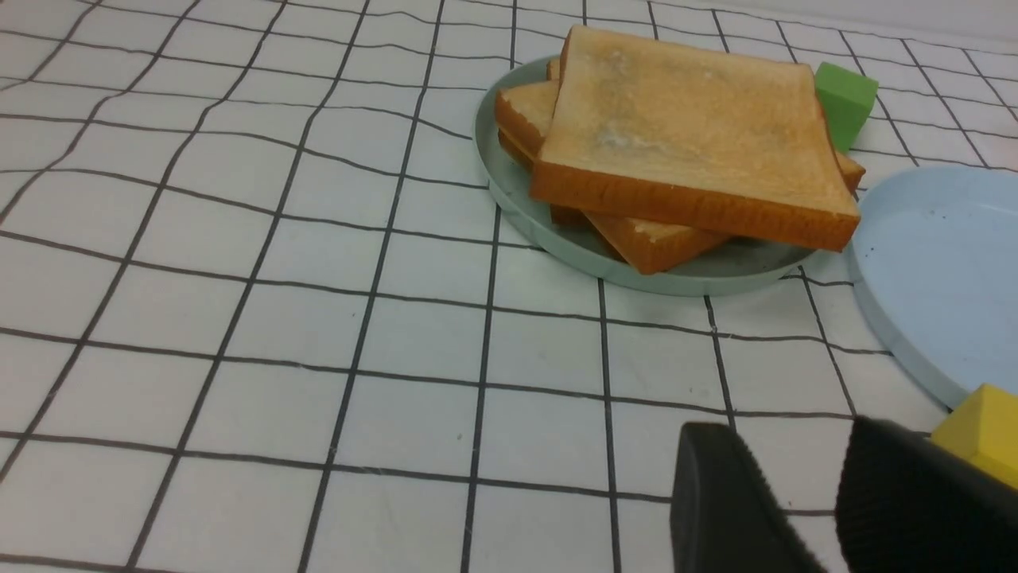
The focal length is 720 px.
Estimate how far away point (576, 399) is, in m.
0.269
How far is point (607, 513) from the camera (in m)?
0.239
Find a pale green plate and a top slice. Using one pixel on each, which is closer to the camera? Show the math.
Pale green plate: pixel (747, 263), depth ≈ 32.8 cm
Top slice: pixel (687, 144), depth ≈ 28.6 cm
Depths: 28.6 < 32.8
Answer: top slice
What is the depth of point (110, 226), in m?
0.290
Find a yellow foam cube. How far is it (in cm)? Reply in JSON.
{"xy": [977, 432], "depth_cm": 24.3}
